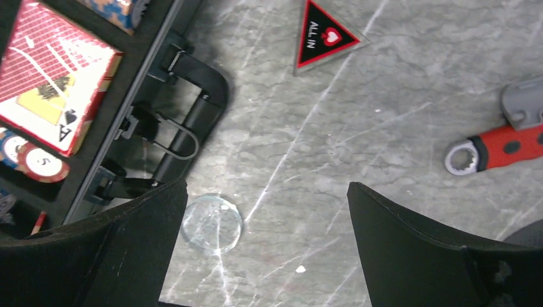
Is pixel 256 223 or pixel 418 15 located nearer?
pixel 418 15

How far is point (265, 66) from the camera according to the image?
9.65 inches

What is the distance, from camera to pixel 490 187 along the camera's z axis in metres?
0.27

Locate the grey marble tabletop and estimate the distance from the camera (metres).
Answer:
(384,96), 0.247 metres

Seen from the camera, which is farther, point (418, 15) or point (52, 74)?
point (418, 15)

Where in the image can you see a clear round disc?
(211,224)

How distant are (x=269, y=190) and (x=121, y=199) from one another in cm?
14.3

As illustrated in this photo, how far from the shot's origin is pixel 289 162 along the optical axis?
267 millimetres

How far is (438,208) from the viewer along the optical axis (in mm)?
273

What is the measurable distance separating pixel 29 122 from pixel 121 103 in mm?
68

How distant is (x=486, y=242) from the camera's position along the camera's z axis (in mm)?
69

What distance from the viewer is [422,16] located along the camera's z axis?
23.0cm

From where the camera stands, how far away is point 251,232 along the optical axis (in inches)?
11.33

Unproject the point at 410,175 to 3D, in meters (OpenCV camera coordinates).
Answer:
(0.128, 0.022, 0.265)

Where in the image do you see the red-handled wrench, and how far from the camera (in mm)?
[493,147], 240 mm

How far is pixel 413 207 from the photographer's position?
0.897ft

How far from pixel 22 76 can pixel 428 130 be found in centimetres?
32.5

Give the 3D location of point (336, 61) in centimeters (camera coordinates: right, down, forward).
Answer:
(5.2, -7.9, 24.1)

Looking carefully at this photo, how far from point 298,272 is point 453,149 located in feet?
0.64

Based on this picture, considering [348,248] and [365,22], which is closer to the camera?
[365,22]
